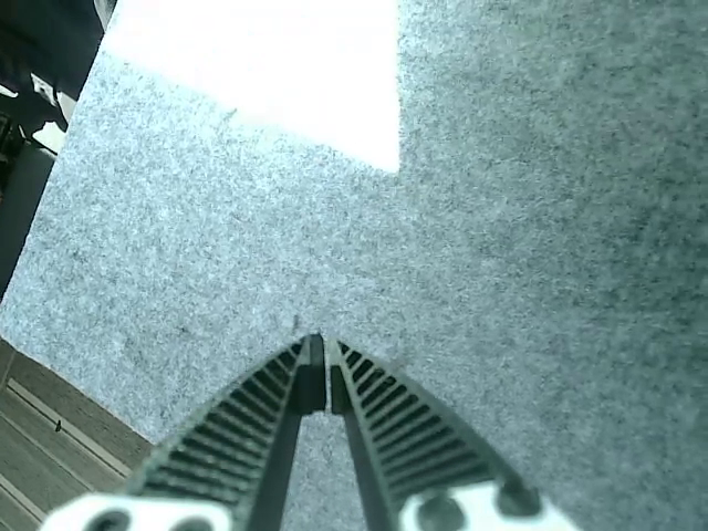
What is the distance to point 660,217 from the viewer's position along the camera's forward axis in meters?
0.240

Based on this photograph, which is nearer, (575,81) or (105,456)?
(575,81)

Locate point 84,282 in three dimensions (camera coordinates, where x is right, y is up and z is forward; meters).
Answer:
(-0.192, -0.012, 0.360)

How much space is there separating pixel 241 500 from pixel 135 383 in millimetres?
295

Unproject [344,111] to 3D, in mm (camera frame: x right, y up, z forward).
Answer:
(-4, 93, 299)

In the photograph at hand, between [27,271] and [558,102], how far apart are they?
1.255 feet

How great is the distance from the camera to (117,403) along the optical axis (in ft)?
1.128

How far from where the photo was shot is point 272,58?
318 mm

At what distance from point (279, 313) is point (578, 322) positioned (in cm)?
16.7

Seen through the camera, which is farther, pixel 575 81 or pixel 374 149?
pixel 374 149

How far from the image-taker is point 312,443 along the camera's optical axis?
29.4 centimetres

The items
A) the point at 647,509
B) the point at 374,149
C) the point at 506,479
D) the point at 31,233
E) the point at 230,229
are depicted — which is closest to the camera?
the point at 506,479

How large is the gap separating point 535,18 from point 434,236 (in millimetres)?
126

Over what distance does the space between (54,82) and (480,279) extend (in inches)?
27.12

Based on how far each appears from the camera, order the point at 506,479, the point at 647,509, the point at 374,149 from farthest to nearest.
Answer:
1. the point at 374,149
2. the point at 647,509
3. the point at 506,479

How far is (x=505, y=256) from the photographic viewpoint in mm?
263

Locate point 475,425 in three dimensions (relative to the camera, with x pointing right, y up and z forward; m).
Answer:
(0.065, -0.084, 0.264)

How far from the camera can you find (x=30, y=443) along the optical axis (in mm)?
1306

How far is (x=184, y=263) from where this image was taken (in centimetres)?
33.2

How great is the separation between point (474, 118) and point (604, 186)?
2.97 inches

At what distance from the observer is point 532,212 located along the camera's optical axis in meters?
0.260

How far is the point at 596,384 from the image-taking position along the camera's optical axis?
0.804 feet

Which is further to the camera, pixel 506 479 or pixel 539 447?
pixel 539 447
